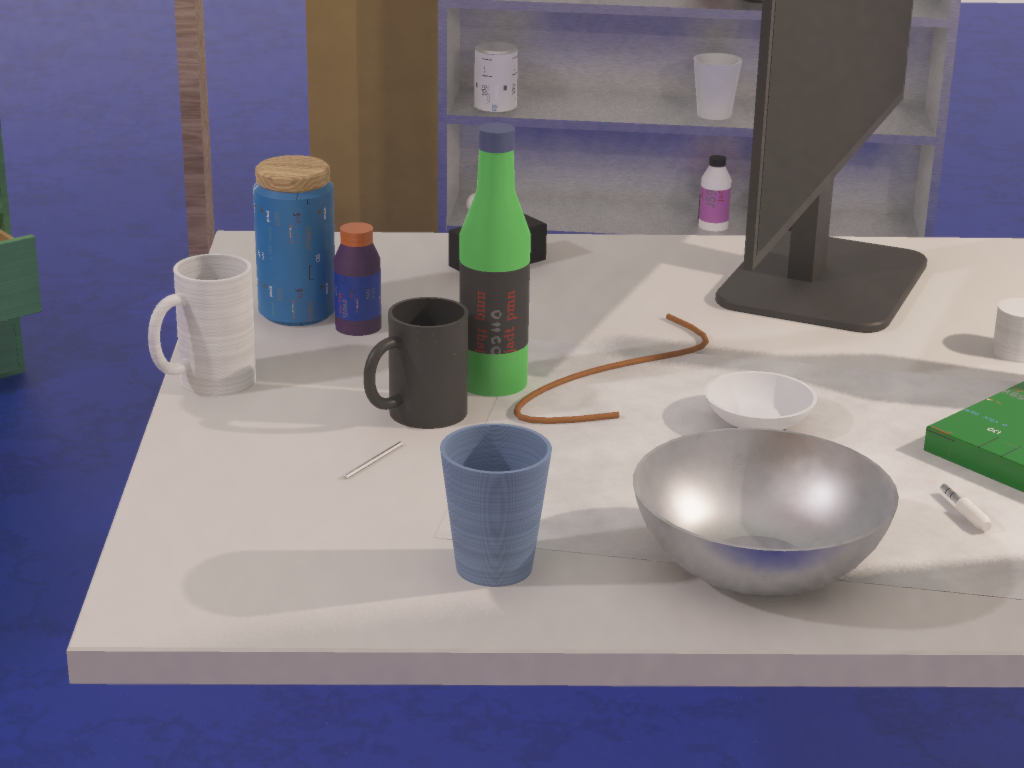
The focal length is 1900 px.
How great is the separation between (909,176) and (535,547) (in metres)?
2.245

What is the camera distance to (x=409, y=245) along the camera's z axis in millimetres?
1971

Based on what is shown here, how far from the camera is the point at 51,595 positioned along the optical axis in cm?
262.4

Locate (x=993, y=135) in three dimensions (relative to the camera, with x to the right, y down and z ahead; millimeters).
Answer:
(1182, -610, 4659)

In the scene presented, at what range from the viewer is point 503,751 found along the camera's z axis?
7.583 ft

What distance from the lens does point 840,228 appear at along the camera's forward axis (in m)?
3.390

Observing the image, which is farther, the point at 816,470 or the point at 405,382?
the point at 405,382

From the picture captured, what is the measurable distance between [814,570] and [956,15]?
205.4 cm

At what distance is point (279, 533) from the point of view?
55.64 inches

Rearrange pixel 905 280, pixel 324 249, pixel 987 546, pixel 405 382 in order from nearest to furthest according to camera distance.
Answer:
pixel 987 546 < pixel 405 382 < pixel 324 249 < pixel 905 280

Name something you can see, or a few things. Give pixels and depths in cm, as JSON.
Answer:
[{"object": "bottle", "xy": [357, 281], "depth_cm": 173.0}]

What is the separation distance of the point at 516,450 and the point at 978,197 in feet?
10.105

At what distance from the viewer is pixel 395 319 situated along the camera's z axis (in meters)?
1.554

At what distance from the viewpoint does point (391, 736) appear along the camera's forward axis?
233.6 cm

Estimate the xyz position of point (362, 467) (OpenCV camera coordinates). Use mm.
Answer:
(-119, 66, 1507)

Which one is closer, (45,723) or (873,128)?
(873,128)

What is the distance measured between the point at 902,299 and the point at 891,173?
1657 millimetres

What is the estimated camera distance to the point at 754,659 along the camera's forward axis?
1280mm
